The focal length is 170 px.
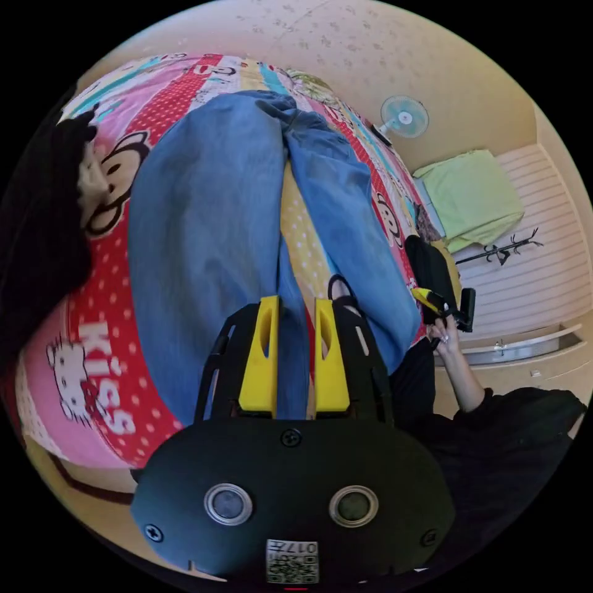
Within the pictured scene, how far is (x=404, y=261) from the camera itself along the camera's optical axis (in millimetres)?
508

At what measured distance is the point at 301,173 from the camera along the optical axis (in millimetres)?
276

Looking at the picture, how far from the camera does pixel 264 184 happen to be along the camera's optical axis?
21.4cm

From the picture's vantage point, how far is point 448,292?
55.1cm

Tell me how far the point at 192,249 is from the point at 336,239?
8.98 inches

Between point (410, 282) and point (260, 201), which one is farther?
point (410, 282)

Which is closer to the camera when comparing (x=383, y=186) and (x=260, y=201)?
(x=260, y=201)

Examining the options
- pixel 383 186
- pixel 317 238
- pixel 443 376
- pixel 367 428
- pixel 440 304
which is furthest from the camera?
pixel 443 376

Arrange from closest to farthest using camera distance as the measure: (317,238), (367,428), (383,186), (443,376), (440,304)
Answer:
(367,428)
(317,238)
(440,304)
(383,186)
(443,376)

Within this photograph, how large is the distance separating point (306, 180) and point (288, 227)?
11.5 cm

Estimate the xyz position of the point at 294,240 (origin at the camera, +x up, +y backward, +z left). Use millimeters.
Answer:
(96, -260, 8)

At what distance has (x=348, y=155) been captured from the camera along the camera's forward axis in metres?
0.447

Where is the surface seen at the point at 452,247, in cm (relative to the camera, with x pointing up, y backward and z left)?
(70.8, -164.7, -195.7)

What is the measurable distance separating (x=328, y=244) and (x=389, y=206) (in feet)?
1.556

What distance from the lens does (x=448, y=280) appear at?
0.583m

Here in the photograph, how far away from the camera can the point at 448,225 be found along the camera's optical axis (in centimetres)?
151.6

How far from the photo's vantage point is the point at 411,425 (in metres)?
0.383

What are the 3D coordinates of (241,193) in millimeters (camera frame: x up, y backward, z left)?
(146, -198, 78)

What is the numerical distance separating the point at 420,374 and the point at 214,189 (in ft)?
2.415

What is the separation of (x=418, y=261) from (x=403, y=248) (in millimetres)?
72

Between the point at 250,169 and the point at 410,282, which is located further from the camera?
the point at 410,282

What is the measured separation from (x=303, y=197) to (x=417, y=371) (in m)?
0.634

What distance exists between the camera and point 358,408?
0.060 metres
